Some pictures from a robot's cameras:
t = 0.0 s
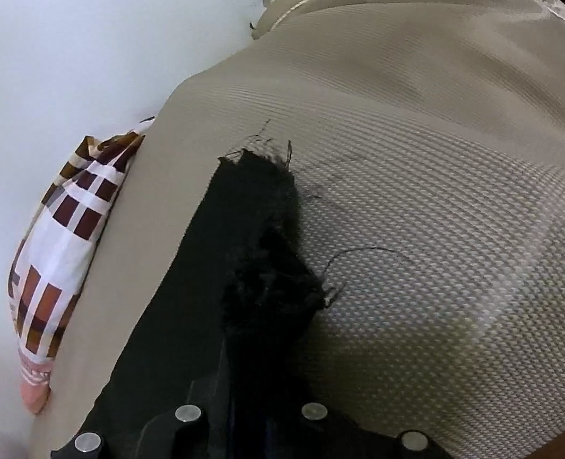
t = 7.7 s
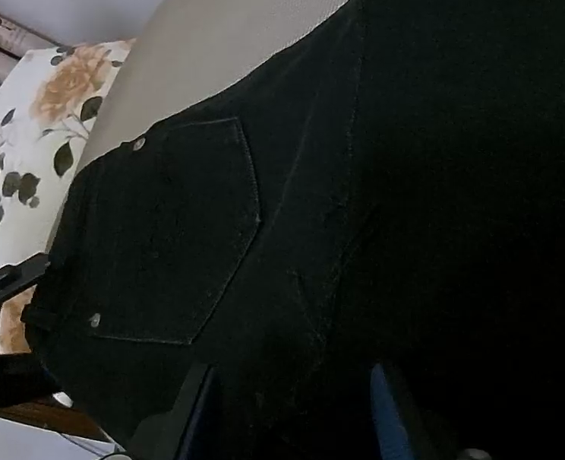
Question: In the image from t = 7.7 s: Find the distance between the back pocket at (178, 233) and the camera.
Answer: 22.3 cm.

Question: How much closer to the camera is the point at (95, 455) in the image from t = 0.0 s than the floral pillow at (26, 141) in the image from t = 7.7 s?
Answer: 67.3 cm.

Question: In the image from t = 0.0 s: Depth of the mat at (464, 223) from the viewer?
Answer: 11.3 cm.

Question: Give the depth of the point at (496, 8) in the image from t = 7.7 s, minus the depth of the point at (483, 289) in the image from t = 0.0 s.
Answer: 2.2 cm.

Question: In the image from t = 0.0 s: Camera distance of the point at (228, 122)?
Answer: 29.3 cm.

